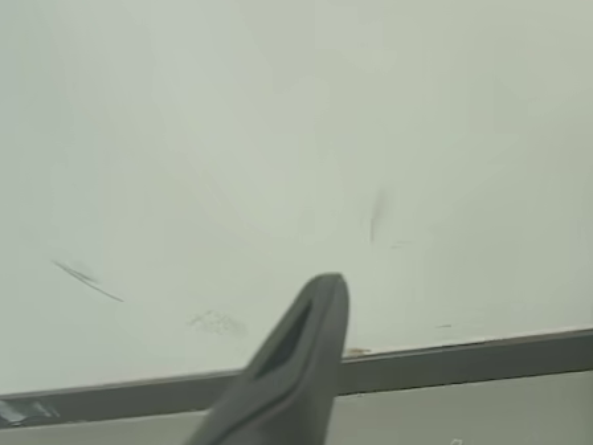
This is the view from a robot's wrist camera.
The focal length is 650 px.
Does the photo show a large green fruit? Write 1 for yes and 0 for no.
0
Let me know the depth of point (x=519, y=347).
501 millimeters
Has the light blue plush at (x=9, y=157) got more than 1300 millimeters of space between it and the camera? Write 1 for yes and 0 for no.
Not found
Where in the image do you see a dark baseboard, and how far from the camera (in millimetres)?
(x=123, y=399), 673 millimeters
